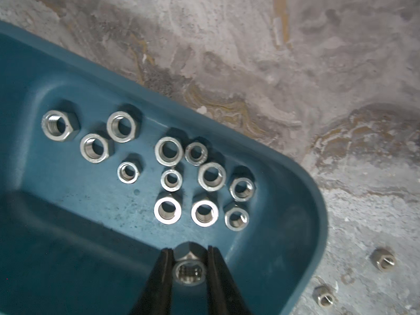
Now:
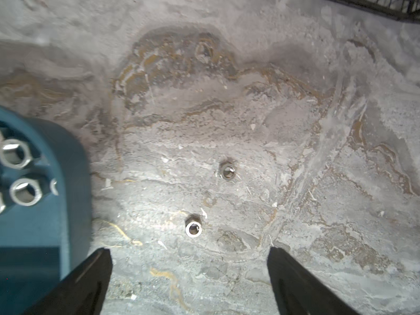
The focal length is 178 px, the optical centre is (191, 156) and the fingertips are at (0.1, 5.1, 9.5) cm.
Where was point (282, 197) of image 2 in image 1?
[419, 303]
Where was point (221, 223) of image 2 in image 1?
[347, 303]
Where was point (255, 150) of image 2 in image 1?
[417, 249]
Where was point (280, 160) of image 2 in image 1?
out of view
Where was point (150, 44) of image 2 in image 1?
[368, 115]
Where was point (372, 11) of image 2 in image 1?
out of view
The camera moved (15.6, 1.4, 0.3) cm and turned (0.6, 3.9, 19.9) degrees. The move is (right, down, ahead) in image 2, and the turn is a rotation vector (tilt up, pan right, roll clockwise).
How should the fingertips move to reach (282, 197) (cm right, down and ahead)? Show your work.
Match in image 1: (419, 303)
Lens distortion: small
Corrected for the turn = (419, 303) rotated by (-0.6, -3.9, -19.9) degrees = (423, 216)
Disparity in x = 423 − 282 = 141 px
Pixels from centre = 423 − 191 = 232 px
Depth = (focal length × move right − pixels from centre × move ahead) ÷ disparity = (178 × 15.6 − 232 × 0.3) ÷ 141 = (2776.8 − 69.6) ÷ 141 = 2707.2 ÷ 141 = 19.2 cm
Right of the camera ≈ 9.9 cm
Down from the camera ≈ 4.2 cm
From the fingertips = (right, down, depth) − fingertips = (9.9, 4.2, 19.2) − (0.1, 5.1, 9.5) = (9.8, -0.9, 9.7) cm
If I closed now, would that point be between the fingertips? no
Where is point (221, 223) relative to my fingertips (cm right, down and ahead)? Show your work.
Match in image 1: (347, 303)
Lens distortion: small
Corrected for the turn = (347, 303) rotated by (-0.6, -3.9, -19.9) degrees = (366, 240)
Disparity in x = 366 − 221 = 145 px
Pixels from centre = 366 − 191 = 175 px
Depth = (focal length × move right − pixels from centre × move ahead) ÷ disparity = (178 × 15.6 − 175 × 0.3) ÷ 145 = (2776.8 − 52.5) ÷ 145 = 2724.3 ÷ 145 = 18.8 cm
Right of the camera ≈ 3.2 cm
Down from the camera ≈ 6.7 cm
From the fingertips = (right, down, depth) − fingertips = (3.2, 6.7, 18.8) − (0.1, 5.1, 9.5) = (3.1, 1.6, 9.3) cm
If I closed now, would that point be between the fingertips? no
